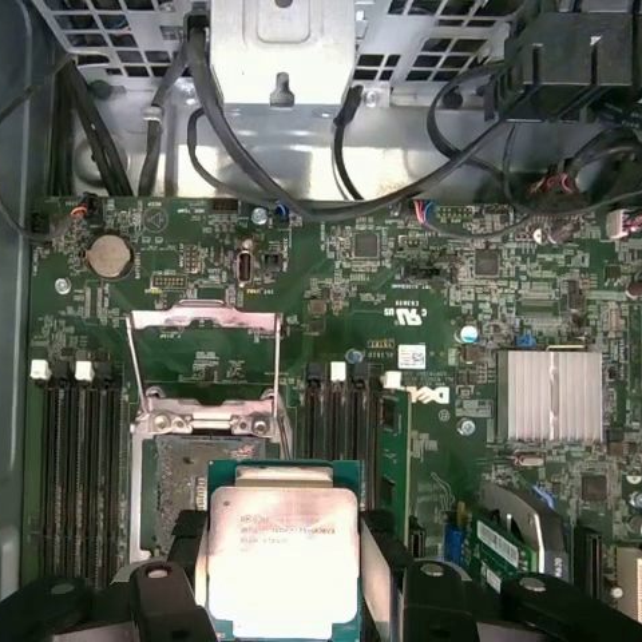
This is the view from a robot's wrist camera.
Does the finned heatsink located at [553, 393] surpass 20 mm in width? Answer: Yep.
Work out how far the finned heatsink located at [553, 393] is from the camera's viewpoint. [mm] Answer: 241 mm.
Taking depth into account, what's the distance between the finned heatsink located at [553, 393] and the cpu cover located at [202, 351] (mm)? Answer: 163 mm.
